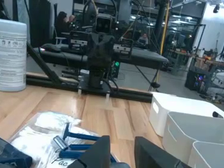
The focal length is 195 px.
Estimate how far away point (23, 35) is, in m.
0.566
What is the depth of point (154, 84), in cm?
126.5
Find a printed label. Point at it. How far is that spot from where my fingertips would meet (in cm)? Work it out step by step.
Where the fingertips would meet: at (126, 140), depth ≈ 10.9 cm
Printed label: at (8, 55), depth ≈ 55.7 cm
Forward = object depth - fingertip depth = 55.7 - 10.9 = 44.8 cm
Right of the fingertips ≈ -29.5 cm
Down from the fingertips ≈ -16.8 cm
Distance = sqrt(forward^2 + right^2 + down^2) = sqrt(44.8^2 + (-29.5)^2 + (-16.8)^2) = 56.2 cm
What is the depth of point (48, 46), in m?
1.108
